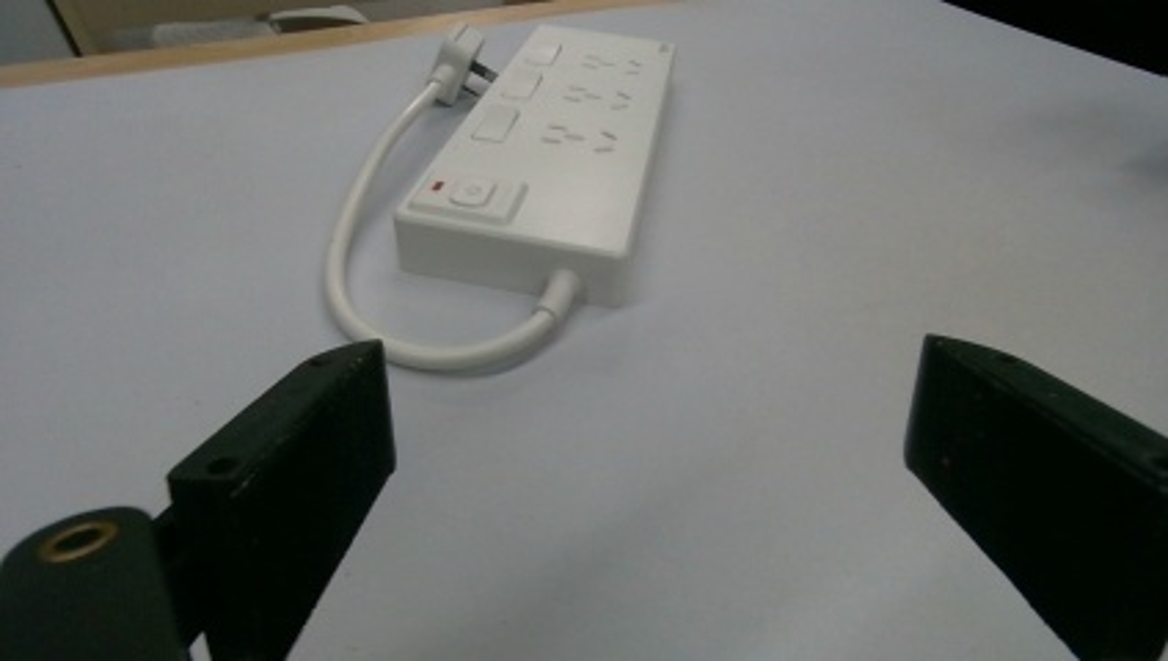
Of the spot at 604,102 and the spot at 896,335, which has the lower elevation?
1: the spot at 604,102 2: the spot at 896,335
2
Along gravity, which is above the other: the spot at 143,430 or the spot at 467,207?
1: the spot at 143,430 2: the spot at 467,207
2
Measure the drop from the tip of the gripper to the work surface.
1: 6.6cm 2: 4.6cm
1
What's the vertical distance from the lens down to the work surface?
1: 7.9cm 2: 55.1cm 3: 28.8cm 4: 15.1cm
4
